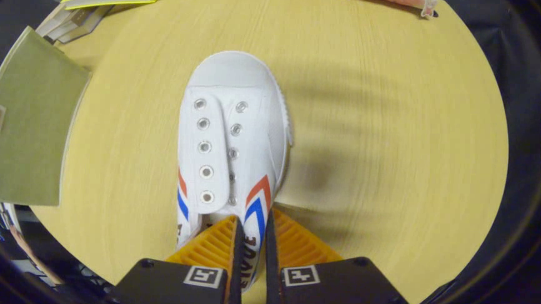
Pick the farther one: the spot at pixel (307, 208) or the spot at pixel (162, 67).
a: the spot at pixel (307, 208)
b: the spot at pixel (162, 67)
b: the spot at pixel (162, 67)

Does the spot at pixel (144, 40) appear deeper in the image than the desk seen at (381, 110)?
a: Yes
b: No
a: Yes

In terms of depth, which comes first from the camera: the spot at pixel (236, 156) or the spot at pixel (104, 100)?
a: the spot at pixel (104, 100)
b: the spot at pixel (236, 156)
b: the spot at pixel (236, 156)

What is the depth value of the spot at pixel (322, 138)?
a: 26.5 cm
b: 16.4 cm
b: 16.4 cm

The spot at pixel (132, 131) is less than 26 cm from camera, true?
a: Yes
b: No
a: Yes

